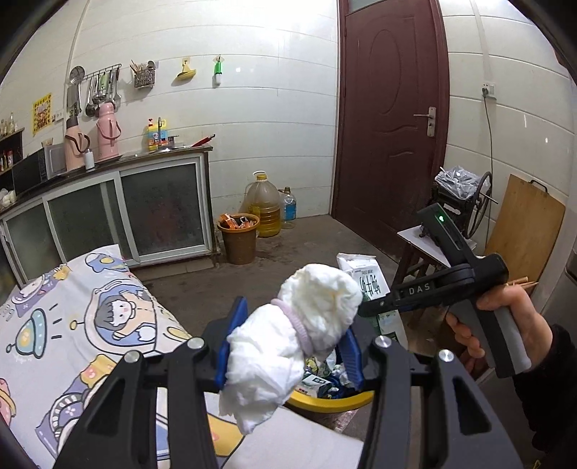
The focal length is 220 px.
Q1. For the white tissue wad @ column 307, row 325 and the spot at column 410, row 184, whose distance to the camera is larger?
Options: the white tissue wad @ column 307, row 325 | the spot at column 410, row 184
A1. the spot at column 410, row 184

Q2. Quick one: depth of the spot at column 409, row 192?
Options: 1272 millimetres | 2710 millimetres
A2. 1272 millimetres

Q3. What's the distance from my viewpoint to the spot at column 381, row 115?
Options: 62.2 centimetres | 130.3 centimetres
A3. 130.3 centimetres

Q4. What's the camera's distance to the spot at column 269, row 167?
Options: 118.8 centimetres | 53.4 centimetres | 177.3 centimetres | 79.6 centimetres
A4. 177.3 centimetres

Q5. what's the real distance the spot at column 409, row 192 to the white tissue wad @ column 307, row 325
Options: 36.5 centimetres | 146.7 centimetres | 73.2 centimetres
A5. 146.7 centimetres

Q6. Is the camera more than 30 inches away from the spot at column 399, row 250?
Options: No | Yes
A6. Yes

